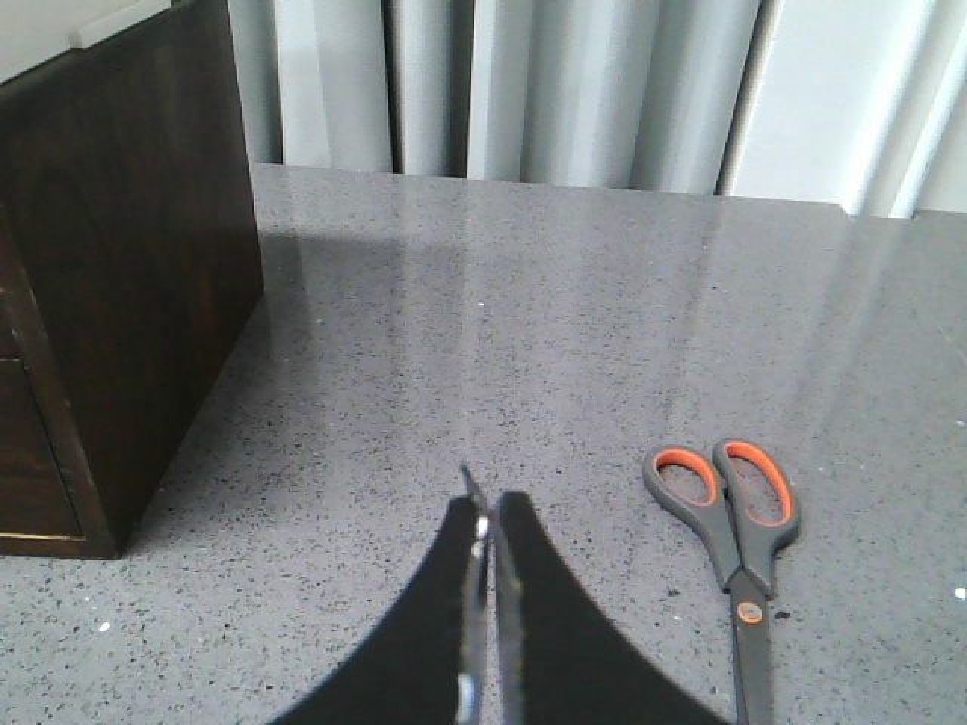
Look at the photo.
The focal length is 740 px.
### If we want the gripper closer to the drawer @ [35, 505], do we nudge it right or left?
Left

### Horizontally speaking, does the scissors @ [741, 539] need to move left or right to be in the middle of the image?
Left

